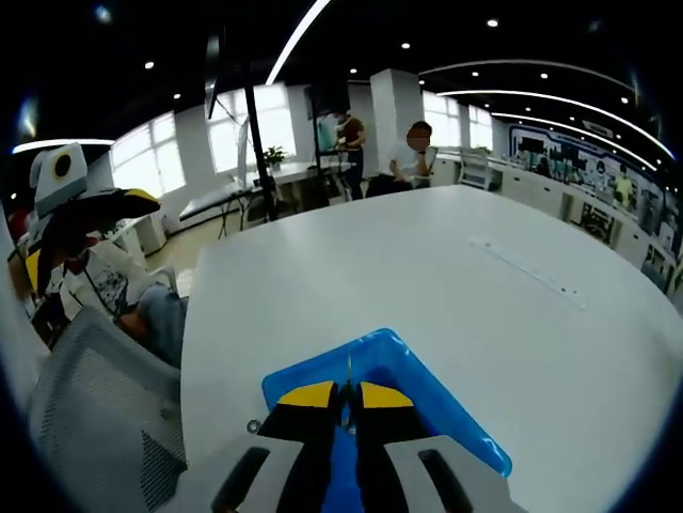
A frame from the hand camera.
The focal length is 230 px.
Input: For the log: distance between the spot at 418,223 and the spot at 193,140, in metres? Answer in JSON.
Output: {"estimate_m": 4.181}
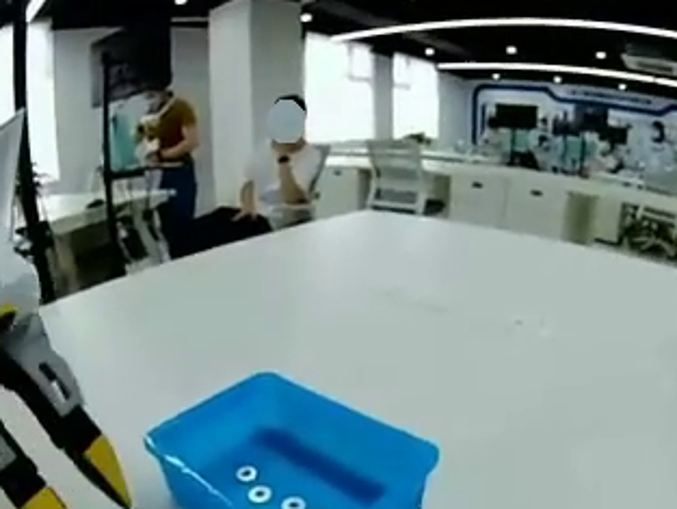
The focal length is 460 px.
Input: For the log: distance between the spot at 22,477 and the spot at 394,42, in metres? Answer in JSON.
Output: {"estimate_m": 6.507}
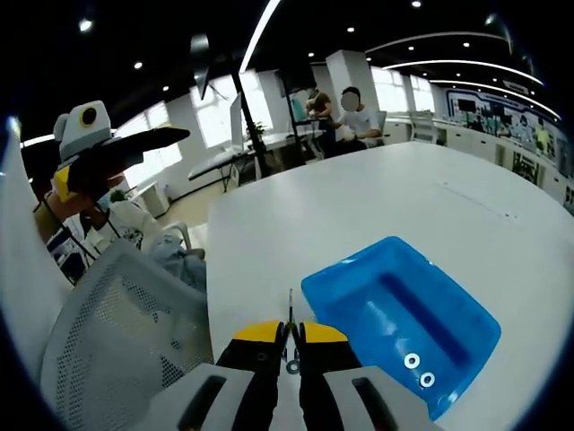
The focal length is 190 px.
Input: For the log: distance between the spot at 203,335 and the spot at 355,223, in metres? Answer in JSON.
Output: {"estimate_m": 0.299}
